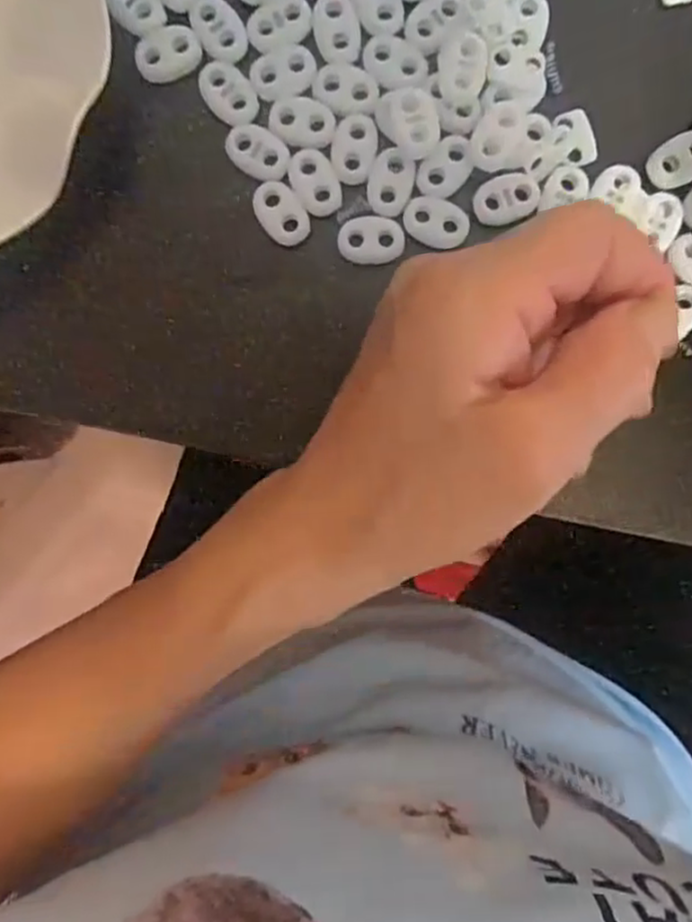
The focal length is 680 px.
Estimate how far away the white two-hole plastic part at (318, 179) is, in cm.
22.9
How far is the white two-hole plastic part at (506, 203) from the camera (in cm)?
23.0
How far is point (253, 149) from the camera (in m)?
0.227
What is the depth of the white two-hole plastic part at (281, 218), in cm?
23.0
